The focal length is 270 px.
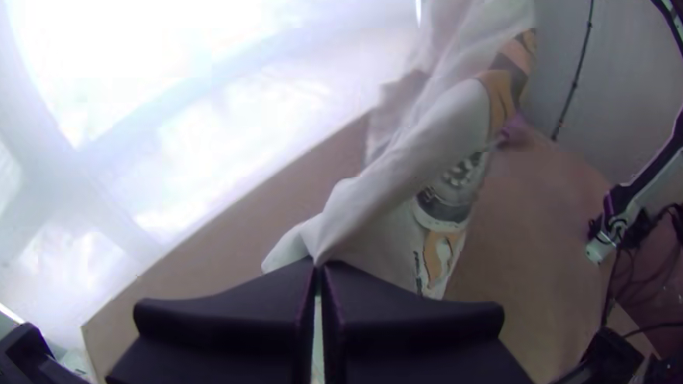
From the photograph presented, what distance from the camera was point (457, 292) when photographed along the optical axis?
14.71 inches

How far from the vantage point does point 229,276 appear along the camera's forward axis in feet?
1.394

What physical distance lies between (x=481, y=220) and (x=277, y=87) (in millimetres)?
610

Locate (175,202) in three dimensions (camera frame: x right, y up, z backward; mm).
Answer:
(-461, -28, -644)

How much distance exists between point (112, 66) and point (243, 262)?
1.628 feet

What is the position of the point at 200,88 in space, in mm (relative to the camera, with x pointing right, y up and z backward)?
(-333, 252, -541)

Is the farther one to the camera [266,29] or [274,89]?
[274,89]

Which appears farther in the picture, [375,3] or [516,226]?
[375,3]

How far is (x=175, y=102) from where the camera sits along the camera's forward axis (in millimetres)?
513

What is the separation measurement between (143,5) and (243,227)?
1.721 ft

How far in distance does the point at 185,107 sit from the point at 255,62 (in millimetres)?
212

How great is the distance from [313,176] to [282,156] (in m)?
0.325

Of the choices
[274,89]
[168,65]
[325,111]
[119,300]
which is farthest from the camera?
[325,111]

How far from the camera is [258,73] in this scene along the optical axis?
2.064ft

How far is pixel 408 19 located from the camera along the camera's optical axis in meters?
0.890

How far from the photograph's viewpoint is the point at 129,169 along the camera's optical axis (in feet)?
1.637

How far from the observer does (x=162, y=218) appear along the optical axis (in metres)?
0.633

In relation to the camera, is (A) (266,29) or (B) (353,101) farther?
(B) (353,101)

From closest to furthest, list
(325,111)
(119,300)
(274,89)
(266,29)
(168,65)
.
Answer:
1. (119,300)
2. (168,65)
3. (266,29)
4. (274,89)
5. (325,111)

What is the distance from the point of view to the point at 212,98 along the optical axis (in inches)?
22.69

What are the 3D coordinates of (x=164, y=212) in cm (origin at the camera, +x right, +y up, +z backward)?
(-49.3, -5.9, -63.1)

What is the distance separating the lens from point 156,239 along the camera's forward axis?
64.7 cm

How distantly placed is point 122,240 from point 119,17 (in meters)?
0.586
